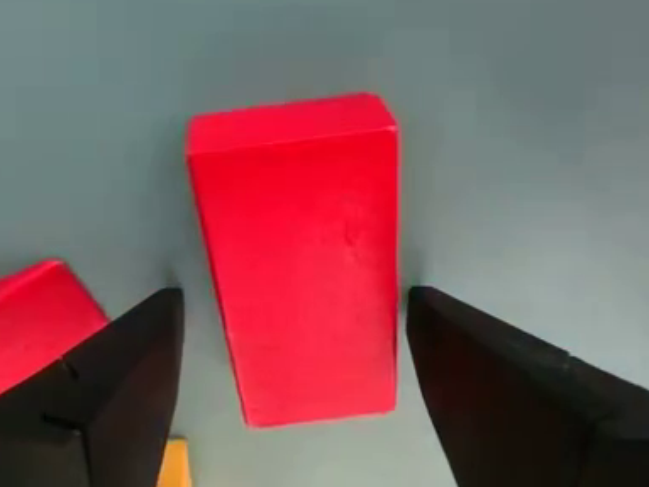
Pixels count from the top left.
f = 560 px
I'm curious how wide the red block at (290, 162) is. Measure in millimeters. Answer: 31 mm
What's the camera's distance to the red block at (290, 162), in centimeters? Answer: 8.3 cm
